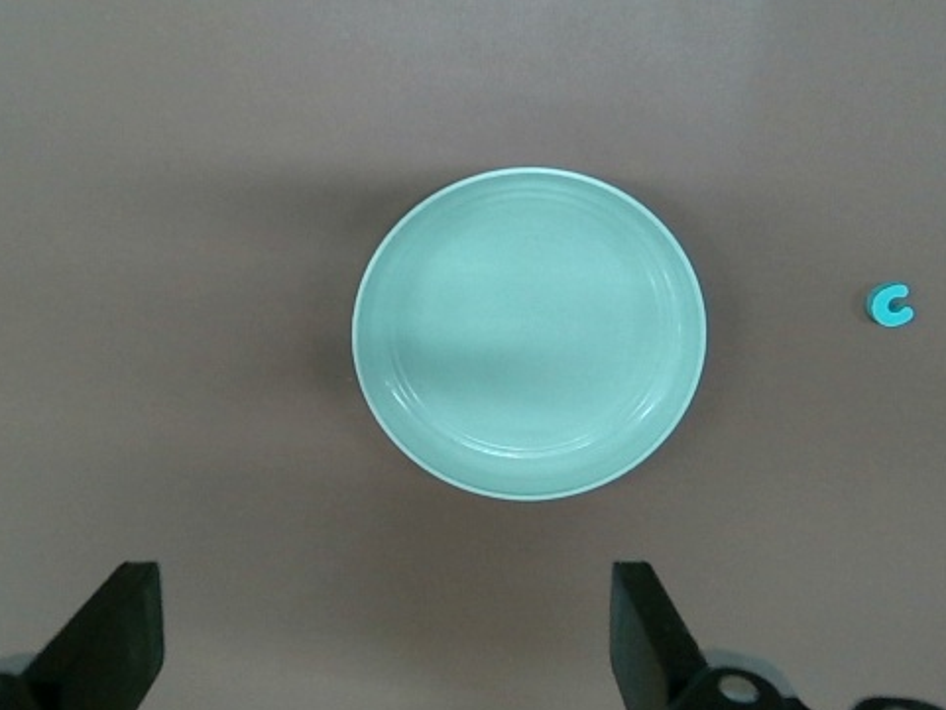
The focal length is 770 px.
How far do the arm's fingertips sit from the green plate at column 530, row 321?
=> about 293 millimeters
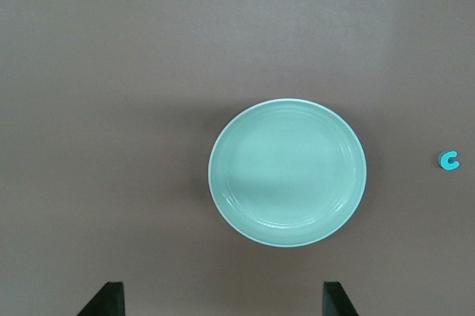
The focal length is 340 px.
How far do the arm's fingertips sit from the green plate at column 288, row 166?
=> about 291 millimeters
